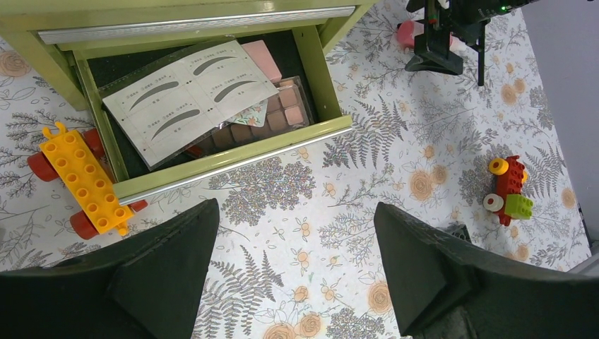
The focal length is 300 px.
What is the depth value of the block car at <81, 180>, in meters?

0.273 meters

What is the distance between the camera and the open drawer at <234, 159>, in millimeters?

287 millimeters

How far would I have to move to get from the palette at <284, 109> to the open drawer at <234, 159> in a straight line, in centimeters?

9.3 centimeters

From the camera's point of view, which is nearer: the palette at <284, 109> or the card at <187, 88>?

the card

